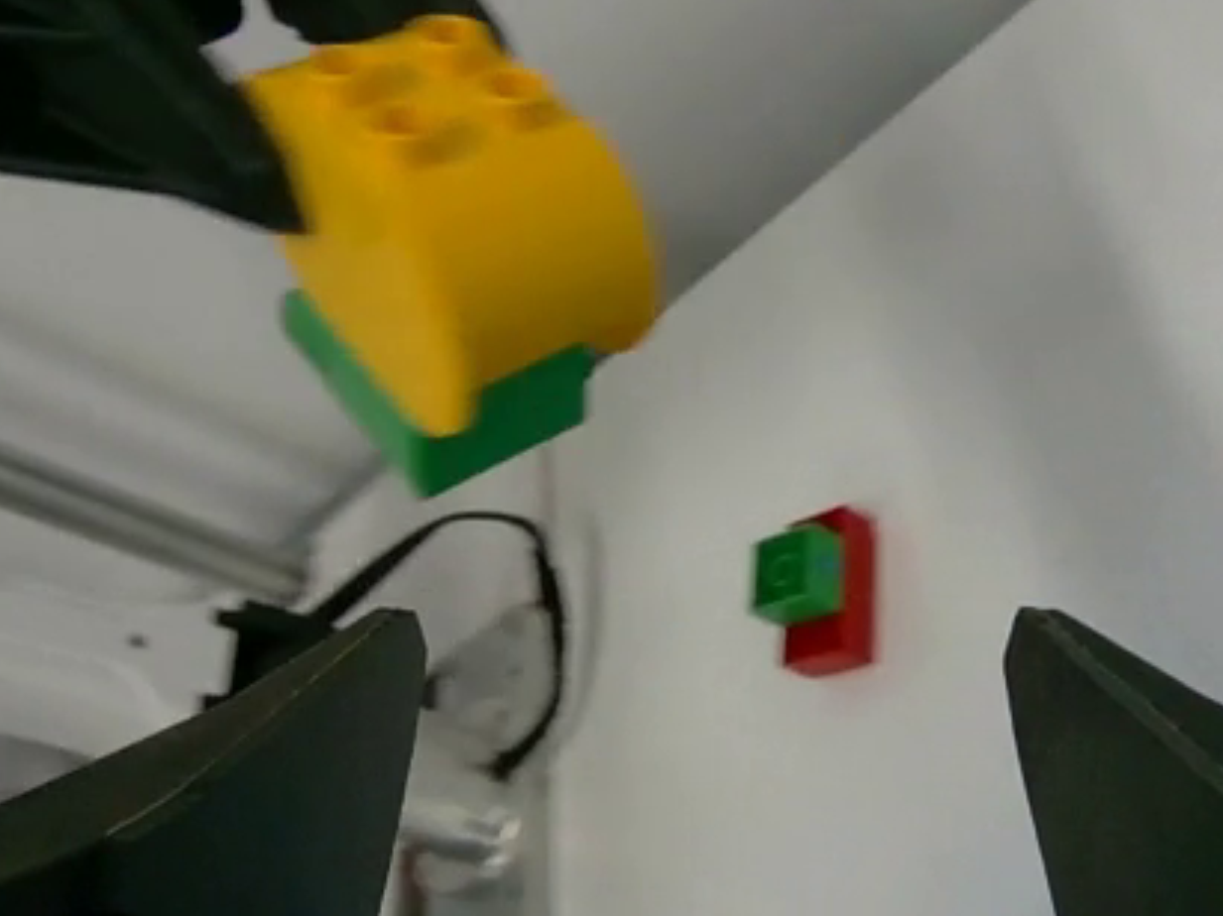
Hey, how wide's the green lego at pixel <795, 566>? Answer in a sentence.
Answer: It measures about 3.5 centimeters.
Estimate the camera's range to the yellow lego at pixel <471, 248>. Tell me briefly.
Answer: 14.5 centimeters, roughly.
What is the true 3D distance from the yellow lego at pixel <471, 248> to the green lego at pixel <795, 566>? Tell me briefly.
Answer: 32.7 centimeters or so.
